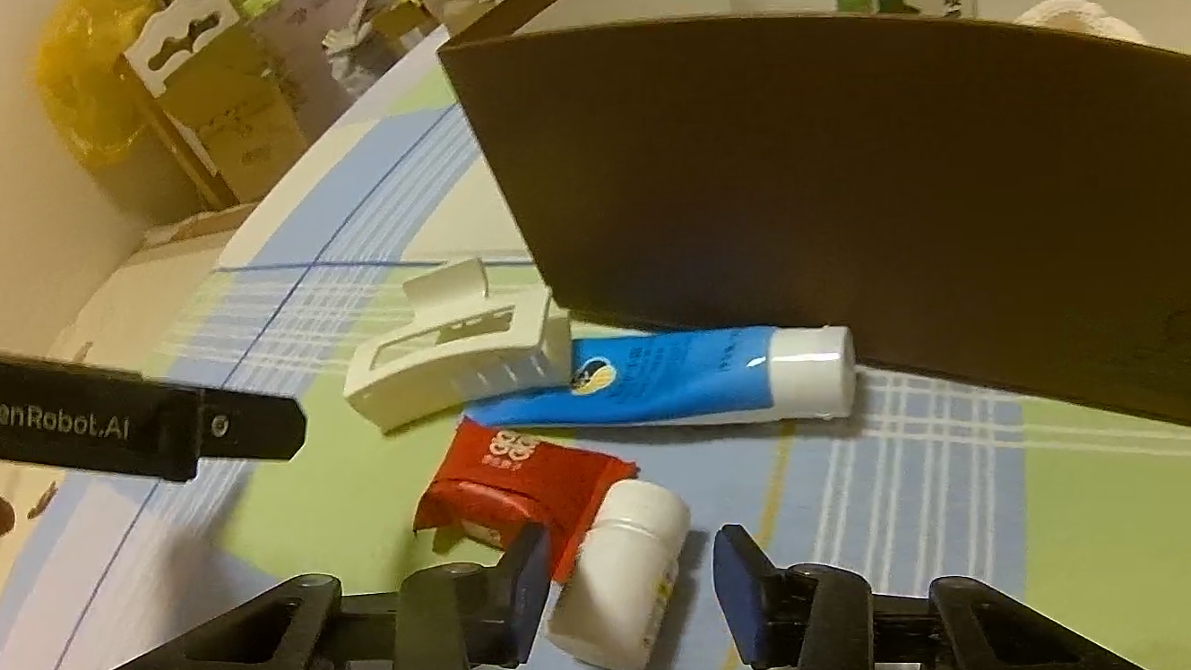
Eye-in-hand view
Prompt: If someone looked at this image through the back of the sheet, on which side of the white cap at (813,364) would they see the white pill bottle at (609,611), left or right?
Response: Right

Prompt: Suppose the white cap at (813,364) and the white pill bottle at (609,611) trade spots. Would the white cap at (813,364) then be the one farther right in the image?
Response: No

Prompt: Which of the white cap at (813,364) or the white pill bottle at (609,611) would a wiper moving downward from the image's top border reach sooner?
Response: The white cap

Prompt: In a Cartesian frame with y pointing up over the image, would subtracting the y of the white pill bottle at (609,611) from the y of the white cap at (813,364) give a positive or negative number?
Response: Positive

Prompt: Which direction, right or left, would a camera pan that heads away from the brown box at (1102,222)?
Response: Left

